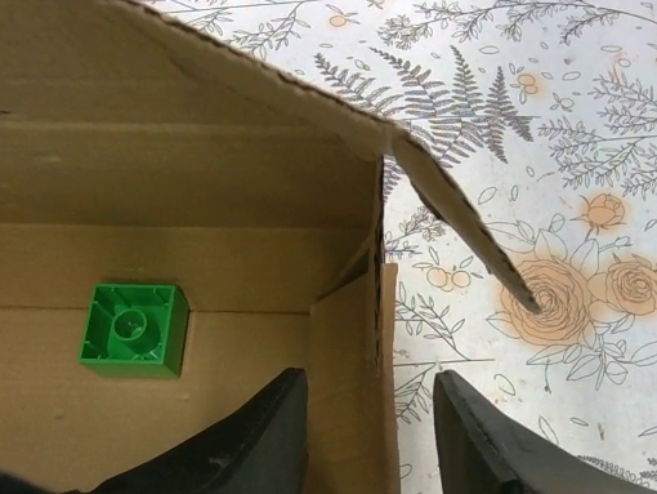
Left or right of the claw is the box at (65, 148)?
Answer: Left.
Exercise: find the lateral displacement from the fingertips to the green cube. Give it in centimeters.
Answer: 9.0 cm left.
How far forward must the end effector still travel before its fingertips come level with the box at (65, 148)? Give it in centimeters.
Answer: 2.7 cm.
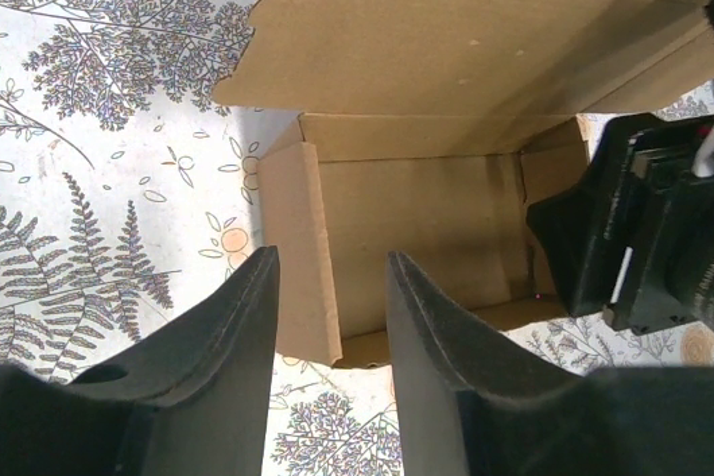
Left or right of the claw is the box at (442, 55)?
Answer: Right.
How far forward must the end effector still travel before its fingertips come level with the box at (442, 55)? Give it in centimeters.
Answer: 9.9 cm.
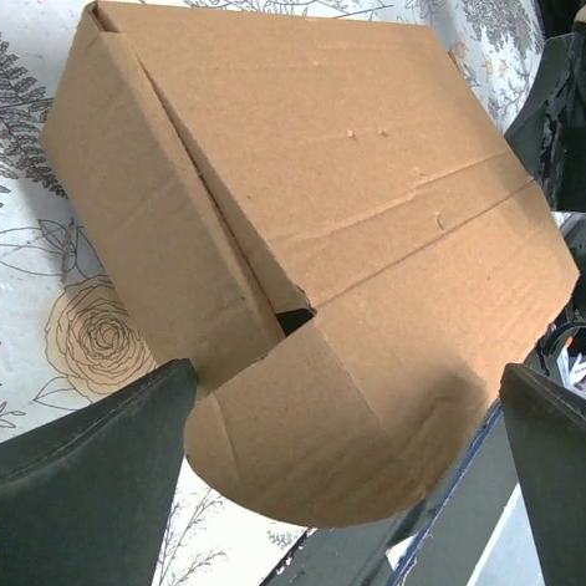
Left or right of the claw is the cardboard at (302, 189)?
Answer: Left.
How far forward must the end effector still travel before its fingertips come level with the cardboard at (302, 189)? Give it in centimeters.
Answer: 3.0 cm.
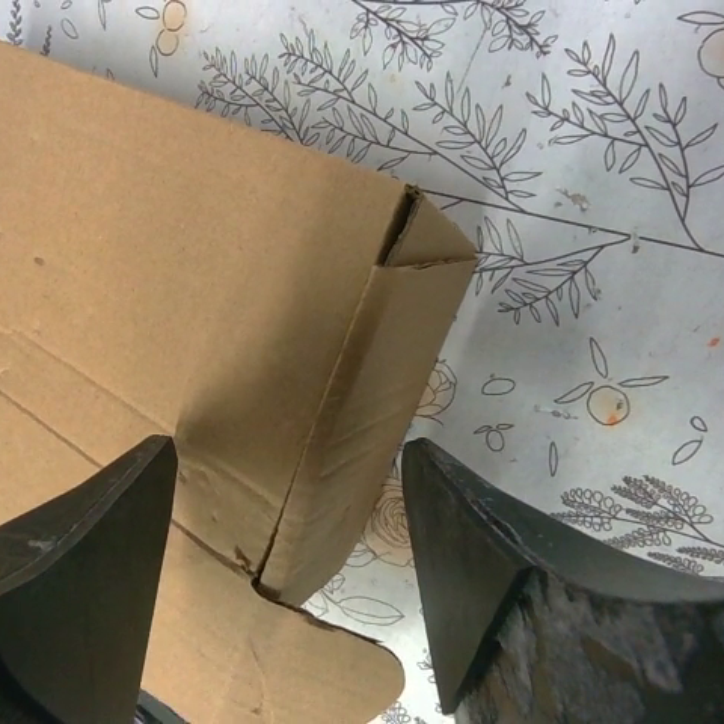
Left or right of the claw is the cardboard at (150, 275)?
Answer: Left.
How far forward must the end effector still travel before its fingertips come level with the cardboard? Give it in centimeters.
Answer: 3.3 cm.
